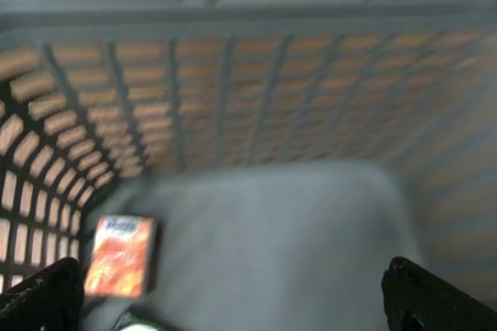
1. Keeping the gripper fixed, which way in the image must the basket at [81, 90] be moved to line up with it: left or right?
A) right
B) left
A
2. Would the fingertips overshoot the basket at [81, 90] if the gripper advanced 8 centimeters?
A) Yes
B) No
B
